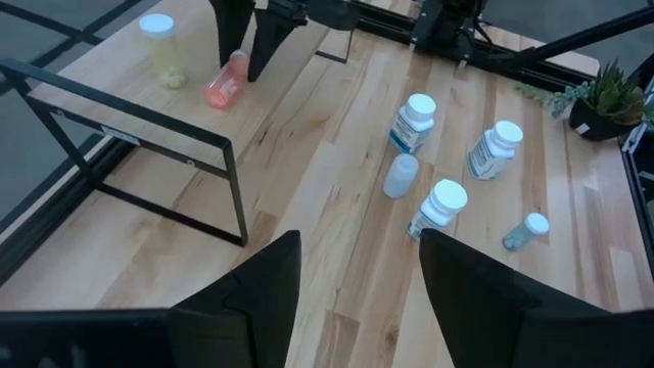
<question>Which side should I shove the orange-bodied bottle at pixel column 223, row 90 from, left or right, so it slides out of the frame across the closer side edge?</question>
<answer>Right</answer>
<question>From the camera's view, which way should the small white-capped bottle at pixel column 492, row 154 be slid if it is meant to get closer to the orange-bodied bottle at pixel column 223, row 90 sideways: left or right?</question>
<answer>Left</answer>
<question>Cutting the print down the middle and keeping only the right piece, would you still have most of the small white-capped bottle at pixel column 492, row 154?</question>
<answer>Yes</answer>
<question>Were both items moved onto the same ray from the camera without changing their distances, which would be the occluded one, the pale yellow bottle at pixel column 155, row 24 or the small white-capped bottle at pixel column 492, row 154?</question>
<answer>The small white-capped bottle</answer>
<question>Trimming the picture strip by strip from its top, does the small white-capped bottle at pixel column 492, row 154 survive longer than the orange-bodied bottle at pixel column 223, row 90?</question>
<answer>Yes</answer>
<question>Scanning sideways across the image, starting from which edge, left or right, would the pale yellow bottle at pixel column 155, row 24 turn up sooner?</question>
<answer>Left</answer>
